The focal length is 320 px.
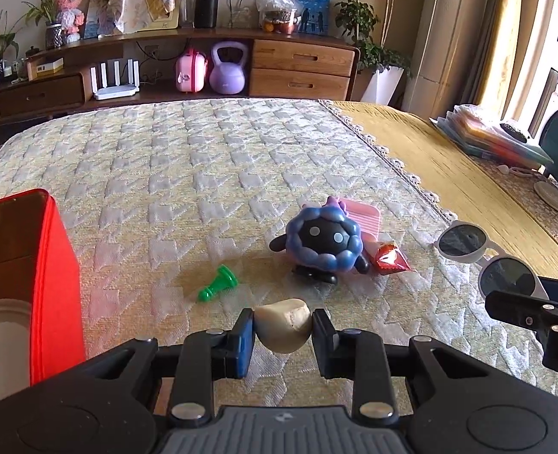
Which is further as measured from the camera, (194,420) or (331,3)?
(331,3)

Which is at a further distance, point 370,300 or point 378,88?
point 378,88

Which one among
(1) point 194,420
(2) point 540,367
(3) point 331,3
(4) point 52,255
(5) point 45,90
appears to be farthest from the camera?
(3) point 331,3

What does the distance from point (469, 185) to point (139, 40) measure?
60.39 inches

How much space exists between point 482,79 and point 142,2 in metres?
1.746

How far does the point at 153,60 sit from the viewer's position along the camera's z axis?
152.4cm

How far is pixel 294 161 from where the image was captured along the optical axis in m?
0.343

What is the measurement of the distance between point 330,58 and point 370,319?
1.501m

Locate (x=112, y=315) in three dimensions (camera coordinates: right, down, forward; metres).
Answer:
(-0.103, 0.054, 0.174)

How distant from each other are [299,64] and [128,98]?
0.860m

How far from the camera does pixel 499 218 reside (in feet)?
1.042

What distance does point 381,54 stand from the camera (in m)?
1.420

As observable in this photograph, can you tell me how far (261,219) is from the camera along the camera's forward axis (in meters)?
0.262

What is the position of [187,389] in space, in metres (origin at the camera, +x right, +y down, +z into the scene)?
(-0.021, 0.037, 0.064)

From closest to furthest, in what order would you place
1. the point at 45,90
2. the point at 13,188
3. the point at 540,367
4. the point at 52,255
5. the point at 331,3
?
the point at 52,255
the point at 540,367
the point at 13,188
the point at 45,90
the point at 331,3

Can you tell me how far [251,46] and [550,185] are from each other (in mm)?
1335

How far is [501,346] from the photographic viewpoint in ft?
0.595

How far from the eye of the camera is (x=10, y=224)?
0.162 m

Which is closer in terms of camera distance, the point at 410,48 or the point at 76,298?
the point at 76,298

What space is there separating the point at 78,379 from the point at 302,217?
16.0 cm

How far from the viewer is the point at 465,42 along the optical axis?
4.158ft

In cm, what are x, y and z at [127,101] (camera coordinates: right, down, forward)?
(-75.0, -62.3, 137.8)

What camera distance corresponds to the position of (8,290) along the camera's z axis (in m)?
0.164
